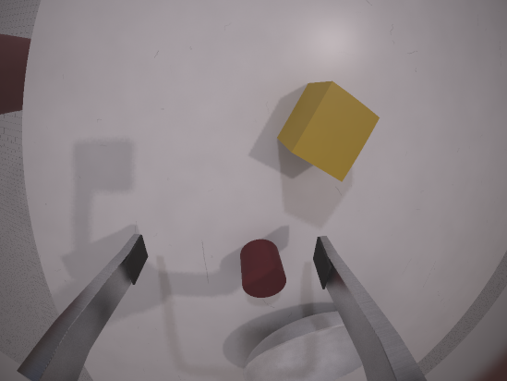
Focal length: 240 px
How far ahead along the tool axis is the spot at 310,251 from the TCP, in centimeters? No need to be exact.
About 3 centimeters
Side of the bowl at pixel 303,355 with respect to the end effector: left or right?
Right
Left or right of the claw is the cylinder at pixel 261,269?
Right
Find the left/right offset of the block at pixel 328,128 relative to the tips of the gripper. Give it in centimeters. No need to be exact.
5 centimeters to the right
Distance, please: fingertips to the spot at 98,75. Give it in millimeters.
About 134 millimeters
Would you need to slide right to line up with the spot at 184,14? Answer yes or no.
No
